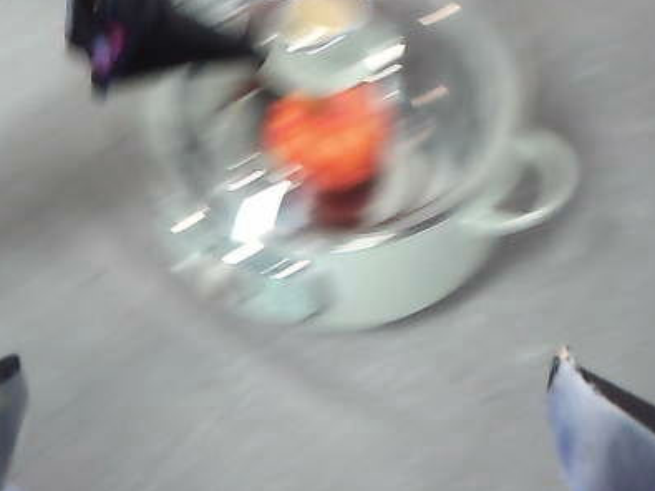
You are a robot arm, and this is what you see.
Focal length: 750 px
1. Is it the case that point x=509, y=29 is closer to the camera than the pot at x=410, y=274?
no
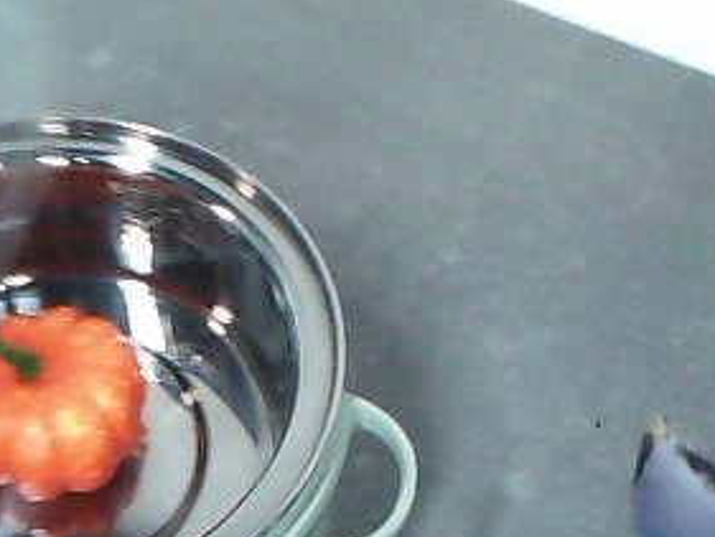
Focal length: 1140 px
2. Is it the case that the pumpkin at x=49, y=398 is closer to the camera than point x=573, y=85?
yes
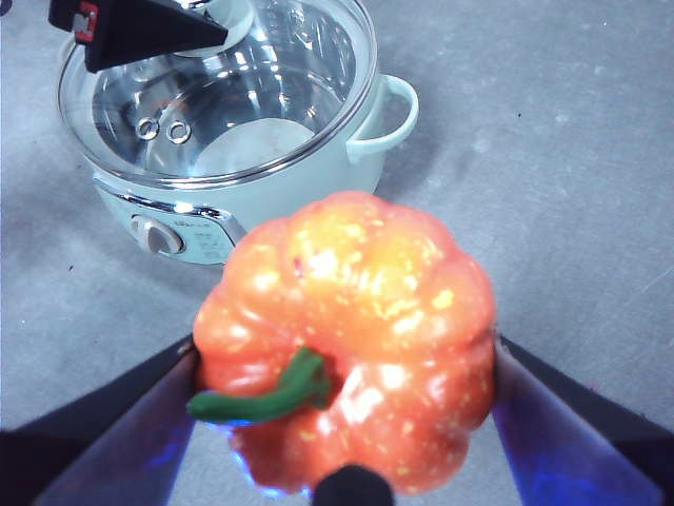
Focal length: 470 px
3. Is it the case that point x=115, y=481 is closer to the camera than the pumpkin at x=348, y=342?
yes
